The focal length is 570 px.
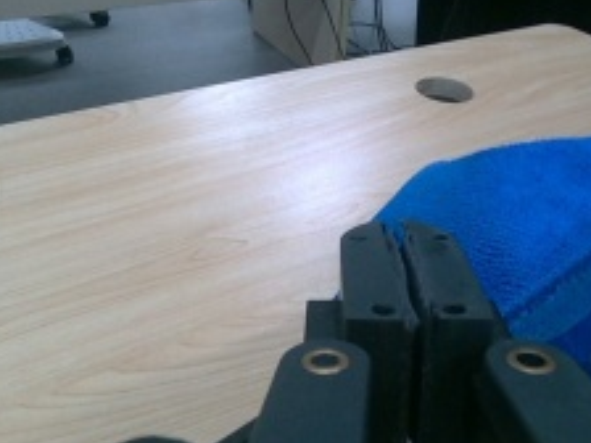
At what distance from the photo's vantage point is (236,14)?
2278mm

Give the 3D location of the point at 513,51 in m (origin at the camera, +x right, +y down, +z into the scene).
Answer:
(0.216, -0.169, 0.557)

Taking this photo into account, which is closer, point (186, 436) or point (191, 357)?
point (186, 436)

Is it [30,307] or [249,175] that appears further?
[249,175]

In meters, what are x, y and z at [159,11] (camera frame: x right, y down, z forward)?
(-0.518, -0.804, 2.258)

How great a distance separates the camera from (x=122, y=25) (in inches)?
83.44

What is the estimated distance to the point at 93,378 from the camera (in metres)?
0.24

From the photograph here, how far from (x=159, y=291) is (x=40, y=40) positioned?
169.8cm

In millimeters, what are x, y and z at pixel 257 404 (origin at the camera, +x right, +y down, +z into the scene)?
(-15, 74, 231)

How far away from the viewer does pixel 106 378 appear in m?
0.24

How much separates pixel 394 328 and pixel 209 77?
1.81 metres

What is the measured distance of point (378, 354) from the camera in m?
0.08

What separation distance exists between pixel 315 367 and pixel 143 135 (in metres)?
0.35

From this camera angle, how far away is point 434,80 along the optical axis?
19.36 inches

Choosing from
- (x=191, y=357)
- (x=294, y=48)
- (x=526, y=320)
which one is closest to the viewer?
(x=526, y=320)

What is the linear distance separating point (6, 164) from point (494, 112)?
0.35 m

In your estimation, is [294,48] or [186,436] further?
[294,48]

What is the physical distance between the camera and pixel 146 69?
1831 millimetres

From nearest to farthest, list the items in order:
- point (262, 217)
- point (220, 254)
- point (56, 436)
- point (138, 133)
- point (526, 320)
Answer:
point (526, 320)
point (56, 436)
point (220, 254)
point (262, 217)
point (138, 133)

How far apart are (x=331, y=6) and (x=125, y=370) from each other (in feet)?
5.37

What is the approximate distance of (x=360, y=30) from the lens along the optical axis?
2.05 m

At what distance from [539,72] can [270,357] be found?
0.41 meters

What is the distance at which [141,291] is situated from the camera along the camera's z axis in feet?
0.92
